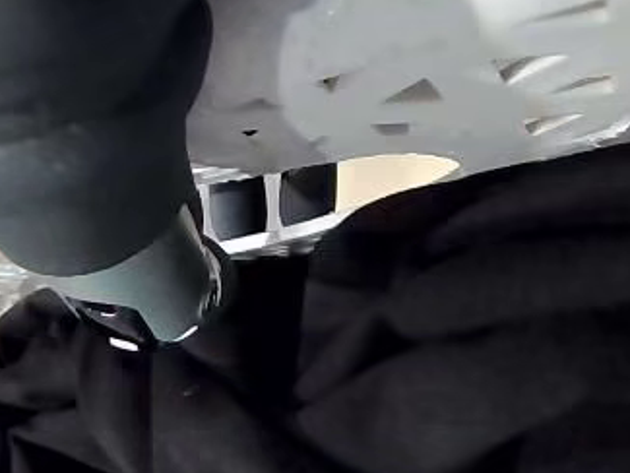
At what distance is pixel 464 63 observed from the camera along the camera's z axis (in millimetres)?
88

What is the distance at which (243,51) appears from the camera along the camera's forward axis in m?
0.08

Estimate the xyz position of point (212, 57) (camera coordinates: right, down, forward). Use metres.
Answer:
(-0.014, -0.025, 0.079)

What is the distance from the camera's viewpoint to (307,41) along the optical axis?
0.261 feet

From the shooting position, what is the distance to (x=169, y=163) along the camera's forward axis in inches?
2.92

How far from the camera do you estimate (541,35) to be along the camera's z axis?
8.5 centimetres

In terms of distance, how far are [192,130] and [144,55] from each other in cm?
3.9

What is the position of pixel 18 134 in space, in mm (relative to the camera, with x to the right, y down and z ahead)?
(-31, -11, 60)

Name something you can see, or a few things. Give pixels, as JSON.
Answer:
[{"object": "black cloth", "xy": [576, 365]}]

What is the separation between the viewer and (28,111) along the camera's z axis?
5.7cm

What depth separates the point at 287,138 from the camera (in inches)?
3.99

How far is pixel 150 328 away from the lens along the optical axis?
10.5 cm

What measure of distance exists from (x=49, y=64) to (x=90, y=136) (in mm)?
12
